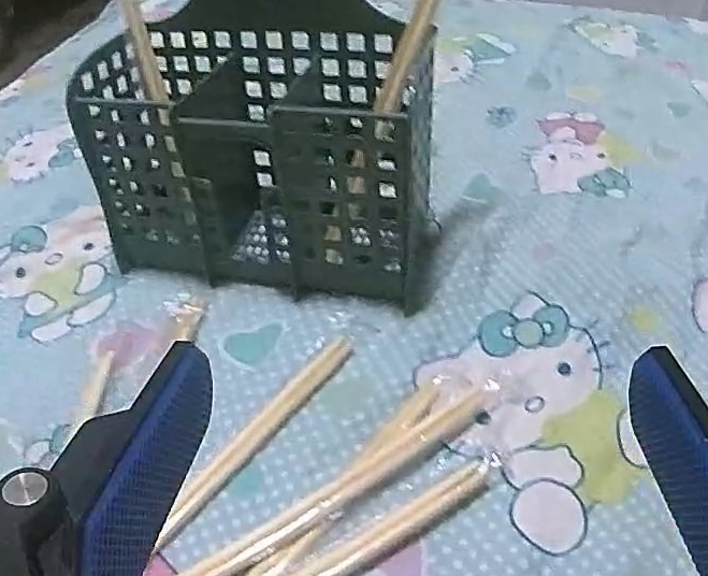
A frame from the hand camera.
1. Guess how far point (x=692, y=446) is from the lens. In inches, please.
The camera is 3.3 inches from point (x=692, y=446).
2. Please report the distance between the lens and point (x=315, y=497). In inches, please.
9.7 inches.
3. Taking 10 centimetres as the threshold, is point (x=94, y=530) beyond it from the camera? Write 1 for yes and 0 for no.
0
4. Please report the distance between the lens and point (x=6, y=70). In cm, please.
Maybe 101.5 centimetres.
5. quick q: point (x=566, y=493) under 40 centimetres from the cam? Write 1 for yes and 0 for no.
1
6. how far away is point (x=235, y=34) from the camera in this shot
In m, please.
About 0.332 metres.
